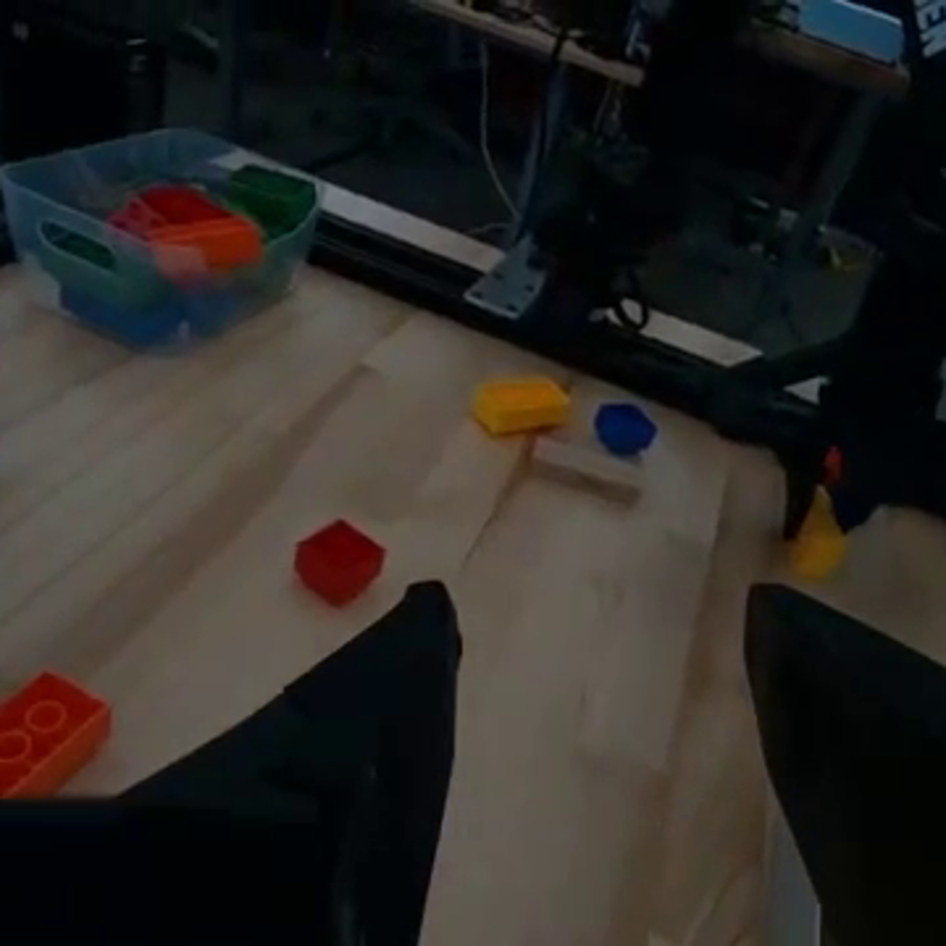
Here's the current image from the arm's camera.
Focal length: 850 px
Looking at the picture, would you say the small wooden block at (568,463) is left or right of the red block at (342,555)?
Answer:
right
Does the red block at (342,555) span less than 0.08m in width? (yes/no)
Answer:
Yes
